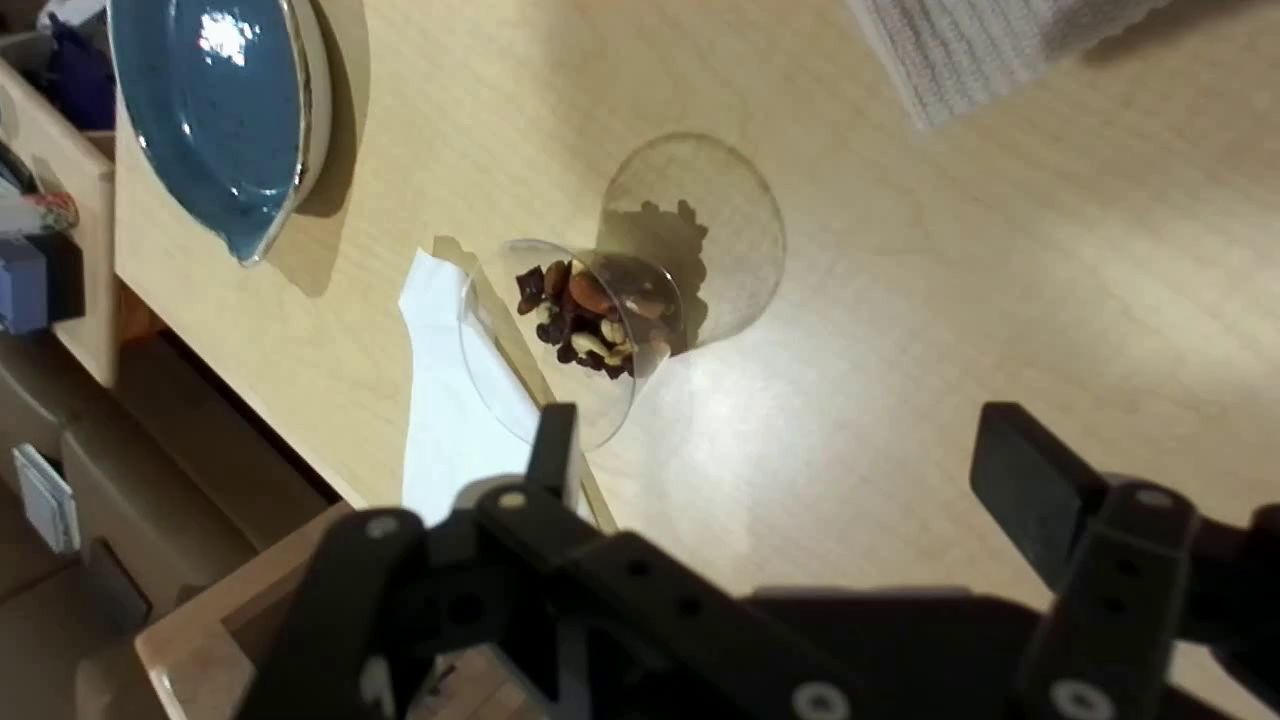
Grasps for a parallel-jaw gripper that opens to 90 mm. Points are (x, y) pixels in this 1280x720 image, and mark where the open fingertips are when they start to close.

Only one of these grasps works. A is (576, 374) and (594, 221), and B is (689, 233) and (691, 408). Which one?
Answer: A

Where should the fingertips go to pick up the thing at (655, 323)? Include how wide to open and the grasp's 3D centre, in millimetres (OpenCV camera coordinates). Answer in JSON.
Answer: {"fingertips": [[575, 227], [654, 406]], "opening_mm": 89, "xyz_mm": [-13, -20, 336]}

